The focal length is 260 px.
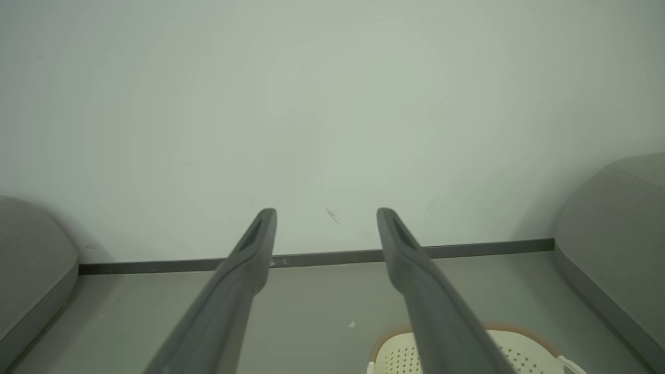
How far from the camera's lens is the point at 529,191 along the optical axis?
2.043ft

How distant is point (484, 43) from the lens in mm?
461

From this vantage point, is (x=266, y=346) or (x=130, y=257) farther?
(x=130, y=257)

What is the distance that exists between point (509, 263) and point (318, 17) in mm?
774

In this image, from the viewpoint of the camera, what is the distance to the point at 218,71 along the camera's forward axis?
1.633 ft

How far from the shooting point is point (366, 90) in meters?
0.511

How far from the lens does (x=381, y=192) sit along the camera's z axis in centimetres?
63.3

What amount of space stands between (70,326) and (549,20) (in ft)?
4.168

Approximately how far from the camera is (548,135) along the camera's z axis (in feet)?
1.798

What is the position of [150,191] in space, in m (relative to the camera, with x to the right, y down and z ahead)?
(-0.465, 0.029, 0.642)

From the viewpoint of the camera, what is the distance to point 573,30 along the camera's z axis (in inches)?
17.40

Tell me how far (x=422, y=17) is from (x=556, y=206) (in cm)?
59.4

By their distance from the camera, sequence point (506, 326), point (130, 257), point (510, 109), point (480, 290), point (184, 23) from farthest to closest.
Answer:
point (130, 257) > point (480, 290) > point (510, 109) > point (184, 23) > point (506, 326)

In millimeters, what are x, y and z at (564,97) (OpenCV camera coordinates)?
(482, -171, 506)

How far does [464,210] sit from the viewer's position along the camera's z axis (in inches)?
25.85

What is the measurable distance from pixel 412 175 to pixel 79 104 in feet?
2.518

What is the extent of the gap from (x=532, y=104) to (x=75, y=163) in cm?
107.0

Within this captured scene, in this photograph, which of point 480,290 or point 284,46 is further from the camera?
point 480,290

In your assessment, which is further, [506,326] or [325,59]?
[325,59]

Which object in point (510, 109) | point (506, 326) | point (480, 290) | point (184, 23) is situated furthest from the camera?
point (480, 290)

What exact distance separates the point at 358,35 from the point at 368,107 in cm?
13.5

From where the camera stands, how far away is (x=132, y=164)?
60.5 cm

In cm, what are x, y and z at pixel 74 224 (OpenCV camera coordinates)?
(-75.1, 12.8, 70.4)
